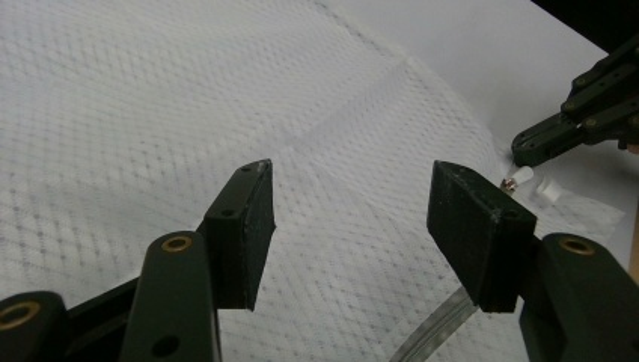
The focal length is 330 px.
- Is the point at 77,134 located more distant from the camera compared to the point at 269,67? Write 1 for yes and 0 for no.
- 0
